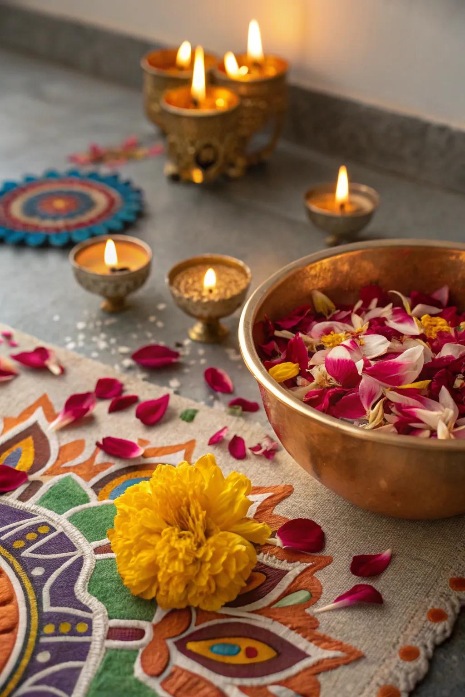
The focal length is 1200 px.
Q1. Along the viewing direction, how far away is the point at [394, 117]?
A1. Approximately 34.7 in.

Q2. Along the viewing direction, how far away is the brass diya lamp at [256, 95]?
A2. Approximately 34.6 in.

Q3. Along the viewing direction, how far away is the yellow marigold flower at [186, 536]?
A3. Approximately 21.0 in.

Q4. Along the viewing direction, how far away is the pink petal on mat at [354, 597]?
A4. Approximately 21.3 in.

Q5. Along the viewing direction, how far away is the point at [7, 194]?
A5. Approximately 34.3 in.

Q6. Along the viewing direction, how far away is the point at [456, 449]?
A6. Approximately 20.1 in.

